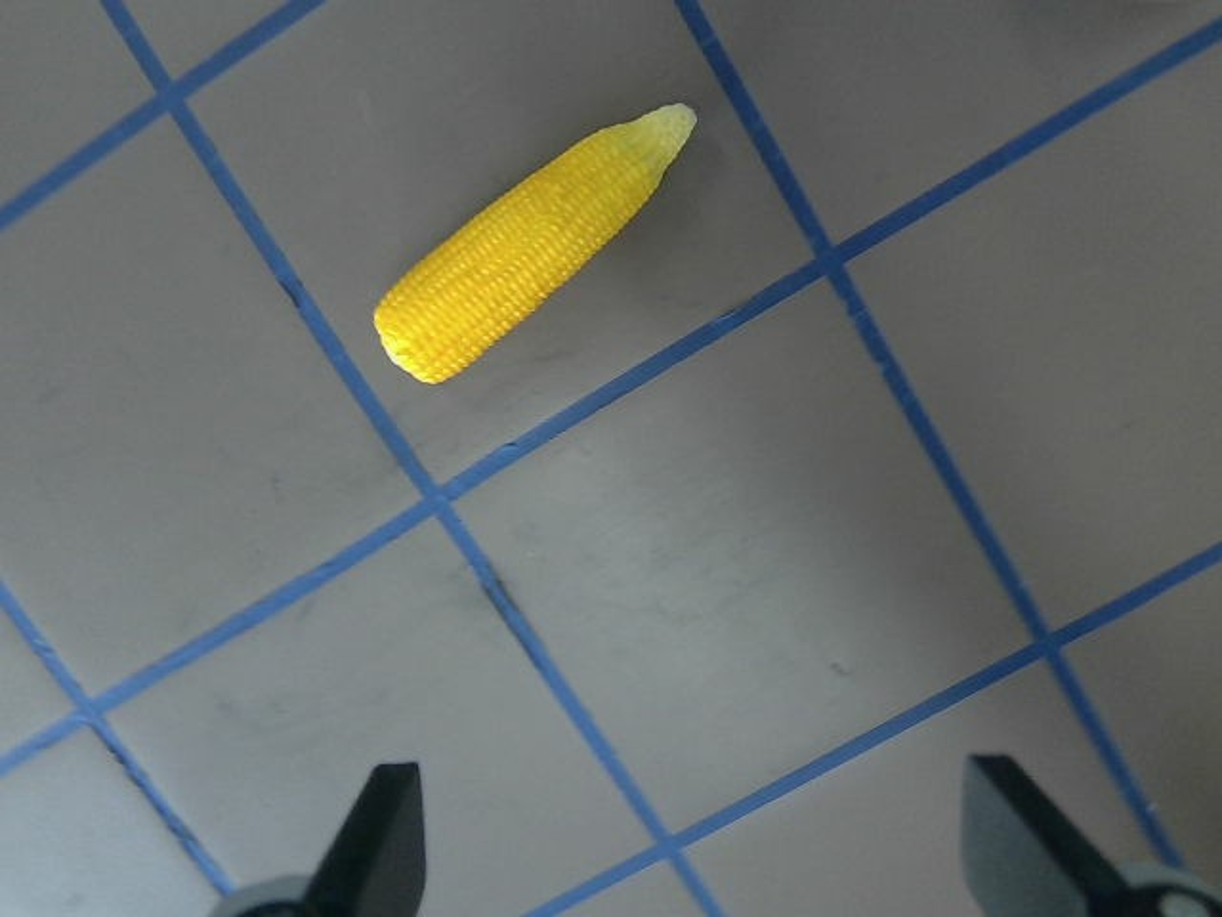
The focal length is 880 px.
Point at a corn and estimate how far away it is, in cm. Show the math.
Pixel: (493, 272)
Edges: (390, 358), (690, 109)
Apparent size = √((690 - 390)² + (358 - 109)²) = 390 px
Physical size ≈ 18.4 cm
Distance from the camera = focal length × physical size / apparent size = 880 × 18.4 / 390 = 41.5 cm
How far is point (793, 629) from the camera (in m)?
0.48
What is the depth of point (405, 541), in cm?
47.3
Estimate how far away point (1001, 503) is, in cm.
46.7
